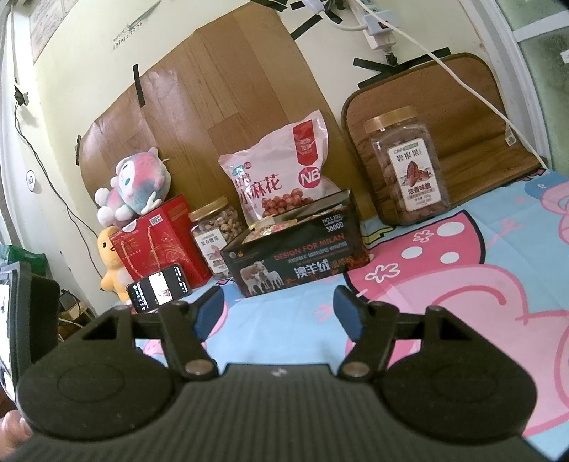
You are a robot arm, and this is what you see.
Please compare the dark box at pixel (295,264) and the surface at (492,250) and say which is nearer to the camera.
Answer: the surface at (492,250)
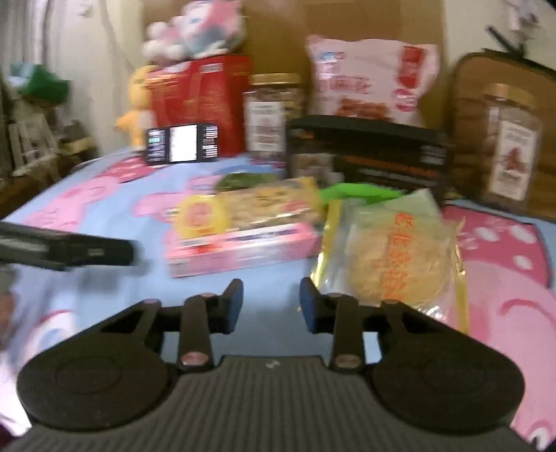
Please compare the brown case at pixel (468,119) and the pink box at pixel (243,245) and say which is nearer to the camera.
Answer: the pink box
